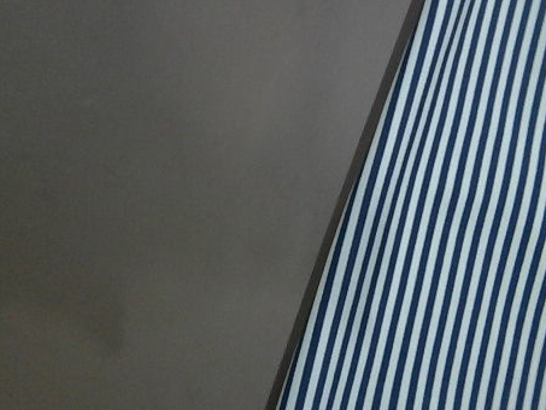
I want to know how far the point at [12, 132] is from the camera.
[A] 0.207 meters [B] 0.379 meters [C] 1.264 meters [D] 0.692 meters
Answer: [A] 0.207 meters
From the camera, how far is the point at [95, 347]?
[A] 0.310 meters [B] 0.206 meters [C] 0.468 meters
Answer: [B] 0.206 meters
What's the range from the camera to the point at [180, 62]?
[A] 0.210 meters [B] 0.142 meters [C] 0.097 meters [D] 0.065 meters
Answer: [A] 0.210 meters
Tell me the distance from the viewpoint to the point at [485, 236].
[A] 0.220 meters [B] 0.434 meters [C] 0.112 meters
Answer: [A] 0.220 meters
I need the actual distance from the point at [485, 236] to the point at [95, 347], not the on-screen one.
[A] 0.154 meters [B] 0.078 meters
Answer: [A] 0.154 meters
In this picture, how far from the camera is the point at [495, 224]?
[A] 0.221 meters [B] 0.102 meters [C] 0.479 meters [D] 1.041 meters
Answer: [A] 0.221 meters
